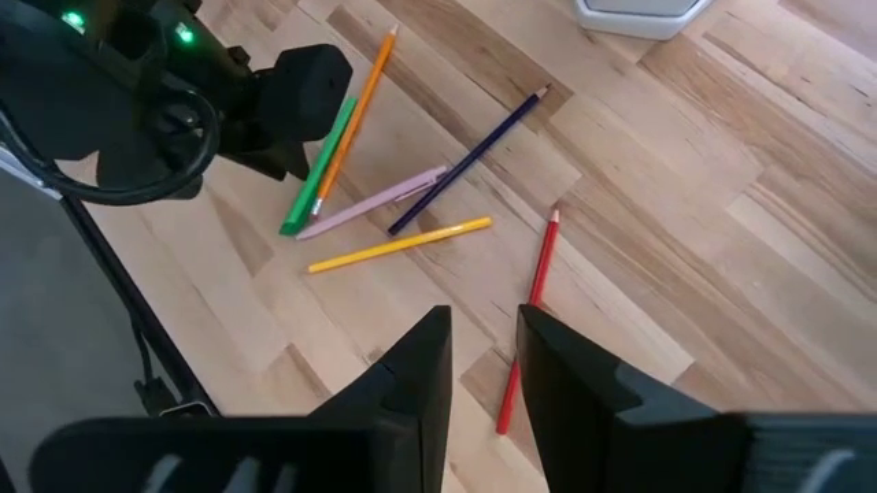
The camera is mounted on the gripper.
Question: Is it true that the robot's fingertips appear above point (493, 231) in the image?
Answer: no

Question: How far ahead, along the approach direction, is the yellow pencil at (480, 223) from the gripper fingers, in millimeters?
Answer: 235 mm

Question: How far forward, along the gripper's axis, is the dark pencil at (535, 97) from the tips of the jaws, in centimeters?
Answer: 27.1 cm

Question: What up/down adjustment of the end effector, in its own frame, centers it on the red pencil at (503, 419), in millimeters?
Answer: down: 174 mm

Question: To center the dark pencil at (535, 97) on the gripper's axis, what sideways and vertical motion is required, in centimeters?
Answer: right: 5.9 cm, up: 4.3 cm

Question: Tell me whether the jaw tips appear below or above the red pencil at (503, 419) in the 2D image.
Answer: above

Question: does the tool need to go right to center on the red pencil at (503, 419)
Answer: yes

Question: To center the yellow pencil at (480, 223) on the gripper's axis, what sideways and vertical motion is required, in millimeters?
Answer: right: 16 mm, down: 49 mm

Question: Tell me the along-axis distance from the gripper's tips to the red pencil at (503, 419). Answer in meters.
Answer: 0.160 m

